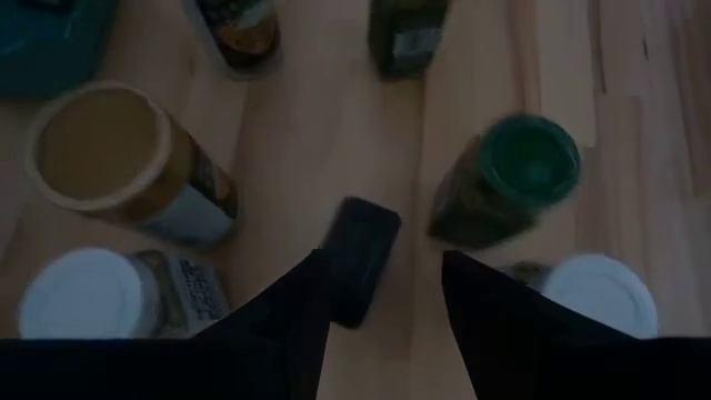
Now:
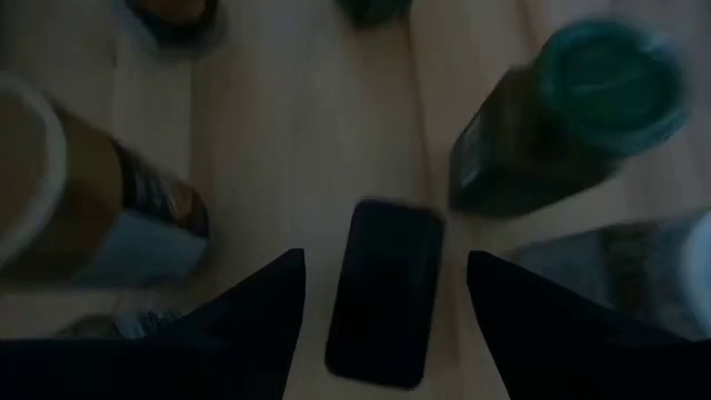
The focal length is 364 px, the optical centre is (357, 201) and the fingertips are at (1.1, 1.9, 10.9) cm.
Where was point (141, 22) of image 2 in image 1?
[217, 47]
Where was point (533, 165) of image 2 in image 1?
[480, 205]
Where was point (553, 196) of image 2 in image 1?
[497, 234]
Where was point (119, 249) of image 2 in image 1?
[178, 211]
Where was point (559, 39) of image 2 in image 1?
[502, 125]
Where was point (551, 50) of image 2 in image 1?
[495, 132]
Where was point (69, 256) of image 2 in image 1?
[152, 207]
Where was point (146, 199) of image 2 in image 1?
[202, 181]
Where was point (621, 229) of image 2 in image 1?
[527, 264]
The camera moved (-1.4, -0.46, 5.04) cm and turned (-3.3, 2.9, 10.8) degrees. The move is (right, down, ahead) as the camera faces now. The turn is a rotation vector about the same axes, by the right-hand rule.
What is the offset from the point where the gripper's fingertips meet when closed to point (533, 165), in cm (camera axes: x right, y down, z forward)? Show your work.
Same point in image 1: (480, 205)
Lens distortion: small
Corrected for the turn = (480, 205) rotated by (3.3, -2.9, -10.8) degrees = (457, 163)
Disparity in x = 457 − 533 = -76 px
Pixels from centre = 457 − 357 = 100 px
Depth = (focal length × move right − pixels from centre × move ahead) / disparity = (364 × (-1.4) − 100 × 5.04) / (-76) = (-509.6 − 504) / (-76) = -1013.6 / (-76) = 13.3 cm
Right of the camera = (x − centre x) × depth / focal length = (533 − 357) × 13.3 / 364 = 6.4 cm
Down from the camera = (y − centre y) × depth / focal length = (165 − 201) × 13.3 / 364 = -1.3 cm
Offset = (right, down, depth) − fingertips = (6.4, -1.3, 13.3) − (1.1, 1.9, 10.9) = (5.3, -3.2, 2.4) cm
Between the fingers? no
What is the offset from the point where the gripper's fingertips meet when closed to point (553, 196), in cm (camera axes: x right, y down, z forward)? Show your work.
Same point in image 1: (497, 234)
Lens distortion: small
Corrected for the turn = (497, 234) rotated by (3.3, -2.9, -10.8) degrees = (478, 188)
Disparity in x = 478 − 553 = -75 px
Pixels from centre = 478 − 357 = 121 px
Depth = (focal length × move right − pixels from centre × move ahead) / disparity = (364 × (-1.4) − 121 × 5.04) / (-75) = (-509.6 − 609.84) / (-75) = -1119.44 / (-75) = 14.9 cm
Right of the camera = (x − centre x) × depth / focal length = (553 − 357) × 14.9 / 364 = 8.0 cm
Down from the camera = (y − centre y) × depth / focal length = (196 − 201) × 14.9 / 364 = -0.2 cm
Offset = (right, down, depth) − fingertips = (8.0, -0.2, 14.9) − (1.1, 1.9, 10.9) = (6.9, -2.1, 4.0) cm
Between the fingers? no
